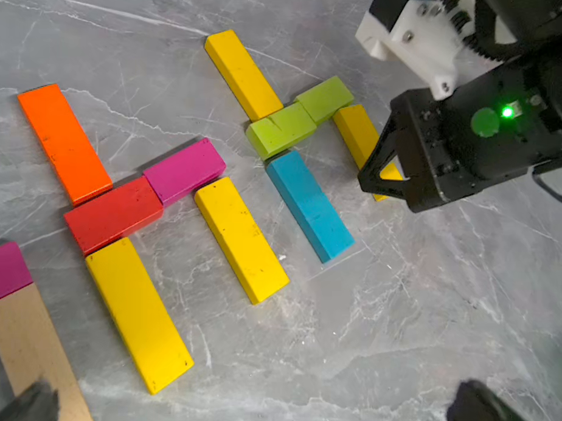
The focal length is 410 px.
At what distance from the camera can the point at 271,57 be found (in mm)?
404

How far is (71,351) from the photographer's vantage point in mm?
255

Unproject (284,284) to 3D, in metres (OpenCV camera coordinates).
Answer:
(0.001, 0.050, 0.309)

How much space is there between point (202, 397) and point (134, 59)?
0.26 metres

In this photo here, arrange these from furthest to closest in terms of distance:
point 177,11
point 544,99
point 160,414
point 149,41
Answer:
point 177,11 > point 149,41 > point 160,414 > point 544,99

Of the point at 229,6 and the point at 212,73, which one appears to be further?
the point at 229,6

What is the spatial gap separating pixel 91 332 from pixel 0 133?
14.9cm

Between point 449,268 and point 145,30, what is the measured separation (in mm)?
348

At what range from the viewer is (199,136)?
0.34 m

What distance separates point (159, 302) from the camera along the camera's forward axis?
0.887 feet

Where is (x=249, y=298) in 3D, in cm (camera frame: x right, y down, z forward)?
(-2.5, 6.0, 30.7)

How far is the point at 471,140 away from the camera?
0.768 feet

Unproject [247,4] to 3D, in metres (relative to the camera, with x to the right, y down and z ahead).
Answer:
(-0.038, -0.208, 0.420)

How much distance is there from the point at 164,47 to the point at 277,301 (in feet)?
0.77

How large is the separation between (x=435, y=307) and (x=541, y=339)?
115 mm

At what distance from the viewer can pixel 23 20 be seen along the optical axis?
1.046ft

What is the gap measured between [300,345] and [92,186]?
18.3cm

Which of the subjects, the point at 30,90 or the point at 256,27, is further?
the point at 256,27

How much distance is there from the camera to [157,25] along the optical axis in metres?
0.37

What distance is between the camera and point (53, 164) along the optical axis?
0.903 feet

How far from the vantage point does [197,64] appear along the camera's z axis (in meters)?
0.37

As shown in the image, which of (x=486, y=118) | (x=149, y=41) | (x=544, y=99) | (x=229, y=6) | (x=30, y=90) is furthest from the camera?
(x=229, y=6)
